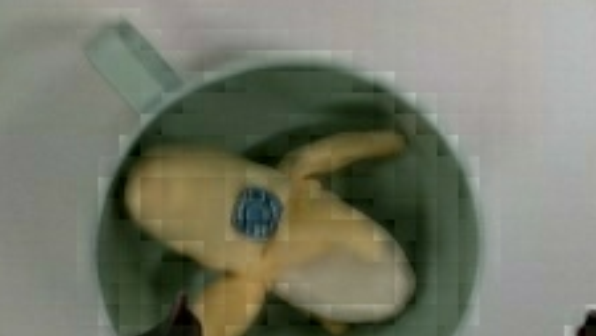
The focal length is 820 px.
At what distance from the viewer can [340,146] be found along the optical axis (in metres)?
0.298

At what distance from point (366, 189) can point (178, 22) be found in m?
0.099

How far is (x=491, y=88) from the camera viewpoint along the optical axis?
33.6cm

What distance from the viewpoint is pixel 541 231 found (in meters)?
0.330

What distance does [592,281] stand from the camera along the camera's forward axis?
0.328 m

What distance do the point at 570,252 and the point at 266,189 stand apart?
0.129 meters

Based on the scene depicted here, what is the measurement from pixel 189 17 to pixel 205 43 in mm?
12

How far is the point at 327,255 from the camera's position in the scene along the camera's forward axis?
0.283 m

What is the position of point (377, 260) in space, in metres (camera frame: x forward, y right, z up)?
(0.284, 0.027, -0.032)

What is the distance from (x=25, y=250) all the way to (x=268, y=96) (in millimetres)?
111

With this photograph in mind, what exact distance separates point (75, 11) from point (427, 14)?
141 mm

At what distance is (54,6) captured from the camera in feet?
1.052

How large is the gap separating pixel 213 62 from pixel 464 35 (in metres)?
0.102

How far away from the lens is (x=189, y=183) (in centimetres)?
27.8

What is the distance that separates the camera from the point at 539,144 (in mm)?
335

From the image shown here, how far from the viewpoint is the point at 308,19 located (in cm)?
32.8

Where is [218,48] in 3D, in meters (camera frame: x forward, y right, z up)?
(0.323, -0.031, 0.047)

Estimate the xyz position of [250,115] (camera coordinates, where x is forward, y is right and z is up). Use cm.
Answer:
(30.7, -1.8, 2.0)
